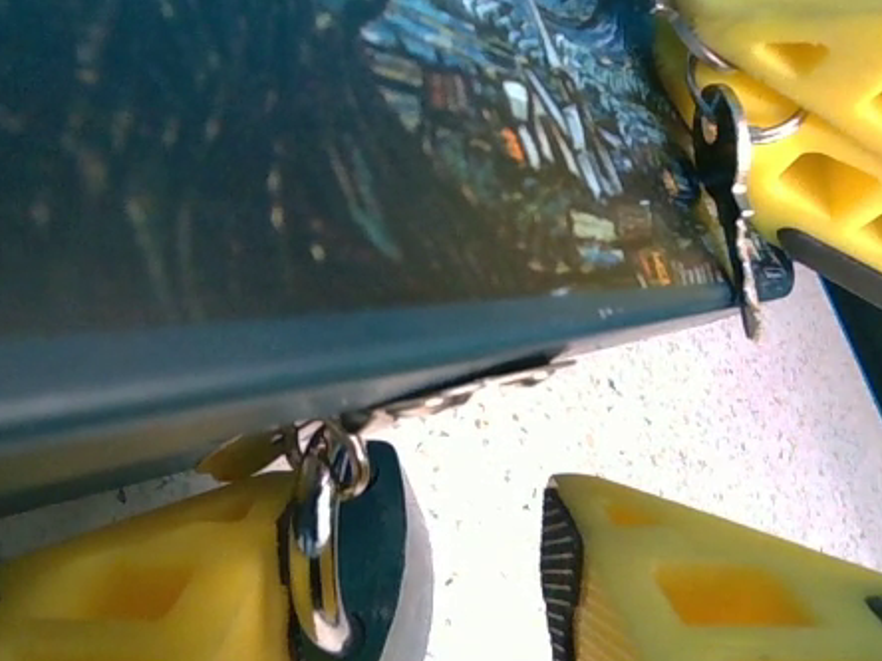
If I tell a helper to swap the key seen at (728, 191) with the padlock seen at (354, 560), in which direction would they carry the key seen at (728, 191) across the image, left or right? Format: JSON
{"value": "left"}
Suppose a bug flipped the camera feed horizontally. Would the padlock seen at (354, 560) then show up to the right or left of the key seen at (728, 191)? Format: JSON
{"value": "right"}
Would the padlock seen at (354, 560) have a smaller row number than the key seen at (728, 191) in an image array where row 0 is the top? Format: JSON
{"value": "no"}
